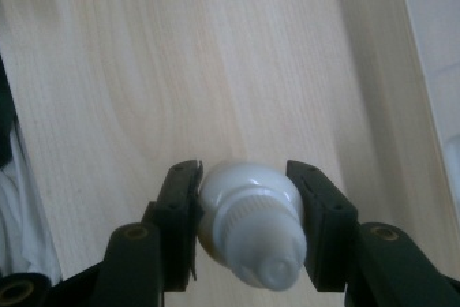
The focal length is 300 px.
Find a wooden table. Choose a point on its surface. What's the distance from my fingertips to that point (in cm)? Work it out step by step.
Where the fingertips would meet: at (237, 180), depth ≈ 11.2 cm
Wooden table: at (131, 89), depth ≈ 15.3 cm
Forward = object depth - fingertip depth = 15.3 - 11.2 = 4.1 cm
Right of the fingertips ≈ -5.1 cm
Down from the fingertips ≈ -4.5 cm
Distance = √(forward² + right² + down²) = √(4.1² + (-5.1)² + (-4.5)²) = 7.9 cm
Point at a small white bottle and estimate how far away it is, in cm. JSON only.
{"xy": [253, 223], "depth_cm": 7.0}
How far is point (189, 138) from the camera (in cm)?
15.6
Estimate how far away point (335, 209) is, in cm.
7.5
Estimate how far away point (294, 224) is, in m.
0.070
